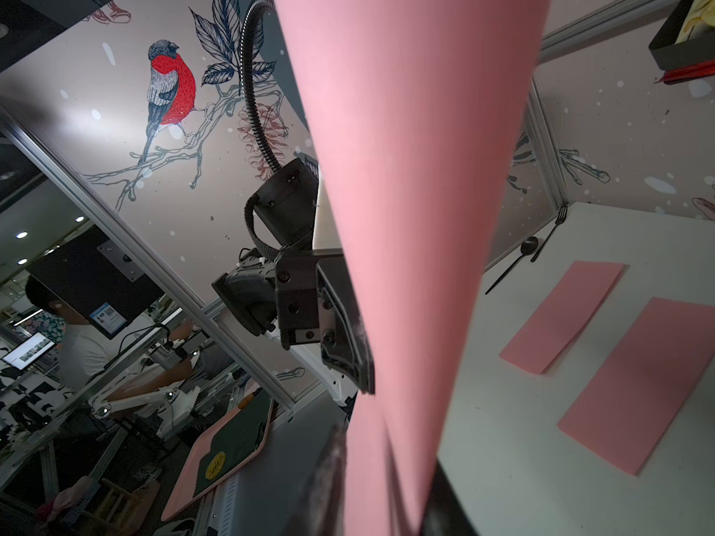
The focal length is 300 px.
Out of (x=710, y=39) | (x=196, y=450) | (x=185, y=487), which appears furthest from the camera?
(x=196, y=450)

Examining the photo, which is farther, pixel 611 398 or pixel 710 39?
pixel 611 398

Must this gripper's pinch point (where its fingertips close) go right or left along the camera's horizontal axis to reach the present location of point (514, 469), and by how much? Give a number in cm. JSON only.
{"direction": "right", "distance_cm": 24.2}

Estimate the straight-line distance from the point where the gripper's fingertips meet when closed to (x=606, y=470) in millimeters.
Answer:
498

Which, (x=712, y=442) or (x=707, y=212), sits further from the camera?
(x=707, y=212)

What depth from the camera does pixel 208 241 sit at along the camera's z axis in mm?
771

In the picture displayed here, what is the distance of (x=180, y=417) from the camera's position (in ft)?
4.140

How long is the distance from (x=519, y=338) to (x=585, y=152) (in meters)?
0.523

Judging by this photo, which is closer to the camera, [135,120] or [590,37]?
[590,37]

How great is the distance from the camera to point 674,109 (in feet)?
1.823

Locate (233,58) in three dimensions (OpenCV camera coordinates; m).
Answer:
(-0.275, -0.435, 0.680)

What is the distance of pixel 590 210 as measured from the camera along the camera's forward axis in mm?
796

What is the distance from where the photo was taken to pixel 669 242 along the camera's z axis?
58.9 cm

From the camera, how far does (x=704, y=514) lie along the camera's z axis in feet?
1.055

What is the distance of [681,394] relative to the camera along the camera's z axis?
1.335 ft

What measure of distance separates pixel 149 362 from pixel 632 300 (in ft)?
4.162

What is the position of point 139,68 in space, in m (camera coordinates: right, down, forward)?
(-0.455, -0.390, 0.648)

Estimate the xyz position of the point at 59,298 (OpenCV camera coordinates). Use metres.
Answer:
(-0.695, 0.066, 0.740)

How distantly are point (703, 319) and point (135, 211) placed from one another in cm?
111.3

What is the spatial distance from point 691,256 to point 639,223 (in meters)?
0.148

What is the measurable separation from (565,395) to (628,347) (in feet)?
0.439

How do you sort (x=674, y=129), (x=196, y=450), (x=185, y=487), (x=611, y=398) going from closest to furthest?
(x=611, y=398) < (x=674, y=129) < (x=185, y=487) < (x=196, y=450)

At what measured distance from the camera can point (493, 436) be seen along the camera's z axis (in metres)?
0.516

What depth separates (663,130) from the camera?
58.9cm

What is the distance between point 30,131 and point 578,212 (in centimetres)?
129.5

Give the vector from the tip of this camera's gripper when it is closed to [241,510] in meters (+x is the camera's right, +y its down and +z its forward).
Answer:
(-0.276, 0.484, 0.634)

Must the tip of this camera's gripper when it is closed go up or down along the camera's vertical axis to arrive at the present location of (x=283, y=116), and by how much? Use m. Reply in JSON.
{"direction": "up", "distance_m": 0.390}
